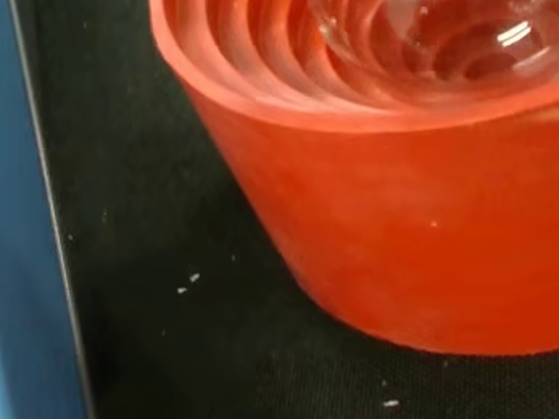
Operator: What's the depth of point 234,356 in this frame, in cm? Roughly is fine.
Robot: 16 centimetres
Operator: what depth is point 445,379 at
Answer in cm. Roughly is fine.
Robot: 15 centimetres
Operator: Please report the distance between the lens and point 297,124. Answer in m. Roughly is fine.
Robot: 0.12 metres
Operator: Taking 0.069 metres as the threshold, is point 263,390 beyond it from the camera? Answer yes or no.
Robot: yes
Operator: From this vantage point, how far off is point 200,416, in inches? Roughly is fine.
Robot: 6 inches
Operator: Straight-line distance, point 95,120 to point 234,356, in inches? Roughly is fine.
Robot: 3 inches
